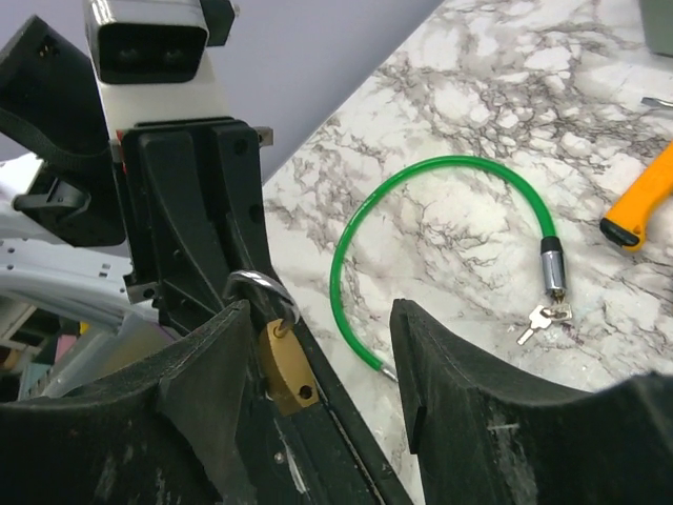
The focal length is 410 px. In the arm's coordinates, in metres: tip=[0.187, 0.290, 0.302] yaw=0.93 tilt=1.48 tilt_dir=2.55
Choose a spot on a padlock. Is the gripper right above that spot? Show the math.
Padlock: at (286, 363)
Going straight down, the gripper lands at: (510, 437)
Error right in the picture: about -0.027 m
Error up in the picture: about -0.010 m (measured in the arm's xy plane; from this camera angle, the point appears above the landing spot)
Picture right, in the arm's axes = (cos(yaw), sin(yaw)) = (cos(0.93), sin(0.93)) = (0.598, 0.802)
Picture up, in the arm's axes = (-sin(yaw), cos(yaw)) = (-0.802, 0.598)
Move = error right * picture right + error up * picture up = -0.027 * (0.598, 0.802) + (-0.010) * (-0.802, 0.598) = (-0.008, -0.028) m
Target = tip + move = (0.187, 0.290) + (-0.008, -0.028) = (0.179, 0.262) m
Distance to move = sqrt((-0.008)^2 + (-0.028)^2) = 0.029 m
Lined up (within 0.02 m)? 0.029 >= 0.02, so no
